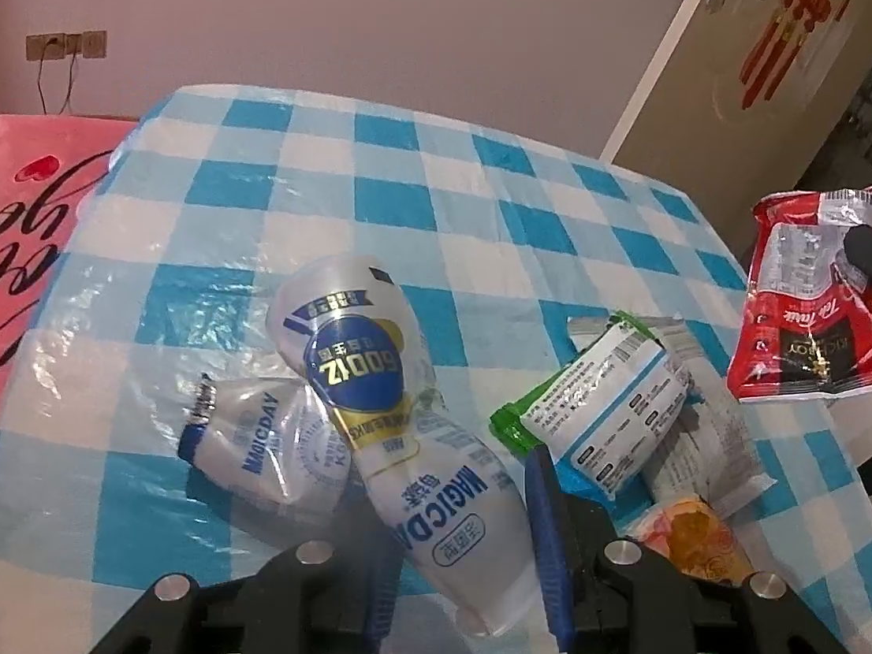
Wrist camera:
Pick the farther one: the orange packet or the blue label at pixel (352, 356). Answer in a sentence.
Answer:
When the orange packet and the blue label at pixel (352, 356) are compared by camera distance, the farther is the orange packet.
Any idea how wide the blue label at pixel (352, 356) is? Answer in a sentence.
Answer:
In reality, the blue label at pixel (352, 356) is 2.0 centimetres wide.
